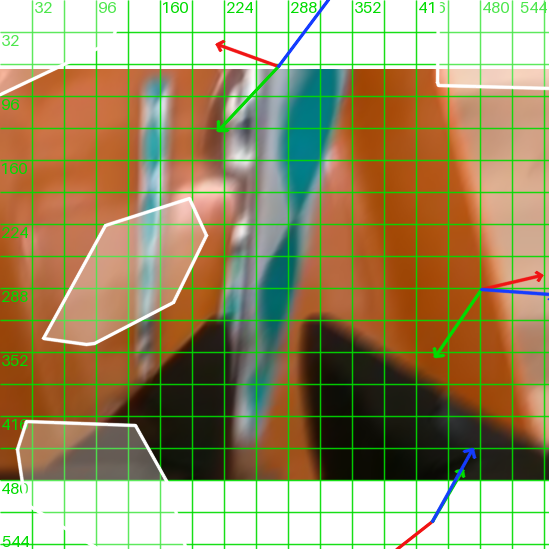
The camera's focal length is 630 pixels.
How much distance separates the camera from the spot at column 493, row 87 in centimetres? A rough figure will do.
28
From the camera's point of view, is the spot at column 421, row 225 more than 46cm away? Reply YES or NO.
NO.
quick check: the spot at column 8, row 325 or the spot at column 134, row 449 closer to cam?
spot at column 134, row 449
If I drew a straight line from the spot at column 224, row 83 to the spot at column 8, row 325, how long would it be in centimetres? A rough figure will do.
13
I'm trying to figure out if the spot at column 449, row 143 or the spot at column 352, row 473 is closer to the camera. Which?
spot at column 352, row 473
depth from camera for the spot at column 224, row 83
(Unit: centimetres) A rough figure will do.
26
